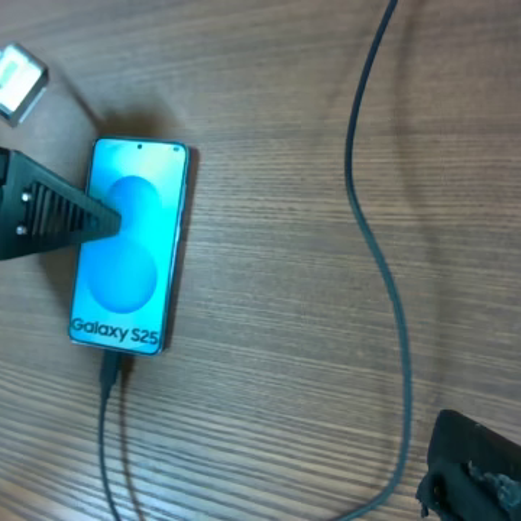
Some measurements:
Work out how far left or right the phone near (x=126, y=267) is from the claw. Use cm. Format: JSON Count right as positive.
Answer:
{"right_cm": -5.4}
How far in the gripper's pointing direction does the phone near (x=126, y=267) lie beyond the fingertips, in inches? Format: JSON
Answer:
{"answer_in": 8.5}
